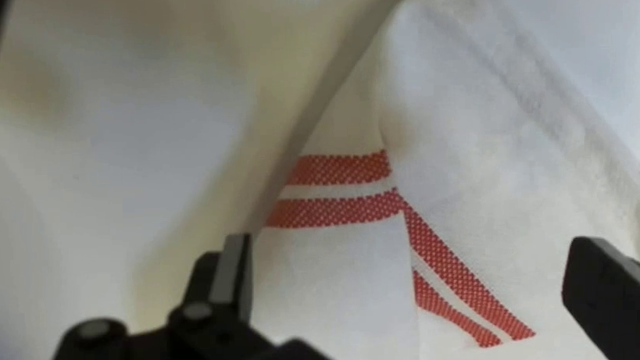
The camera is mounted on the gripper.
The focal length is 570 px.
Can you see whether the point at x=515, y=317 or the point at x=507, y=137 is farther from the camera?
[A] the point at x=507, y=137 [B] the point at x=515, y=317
B
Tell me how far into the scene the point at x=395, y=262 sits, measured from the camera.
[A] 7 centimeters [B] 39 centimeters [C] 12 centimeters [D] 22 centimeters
D
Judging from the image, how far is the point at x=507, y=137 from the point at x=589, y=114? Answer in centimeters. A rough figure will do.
3 centimeters
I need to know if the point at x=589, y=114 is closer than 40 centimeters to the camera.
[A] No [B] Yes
B
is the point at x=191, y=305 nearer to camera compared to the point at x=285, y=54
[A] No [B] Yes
B
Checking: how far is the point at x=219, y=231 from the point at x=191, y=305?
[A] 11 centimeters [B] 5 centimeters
A
